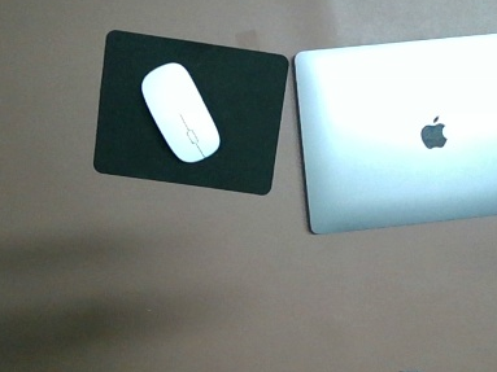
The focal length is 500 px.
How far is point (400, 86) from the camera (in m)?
0.576
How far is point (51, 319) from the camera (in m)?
0.599
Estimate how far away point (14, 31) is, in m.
0.554
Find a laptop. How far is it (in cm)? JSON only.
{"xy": [434, 128], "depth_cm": 58.4}
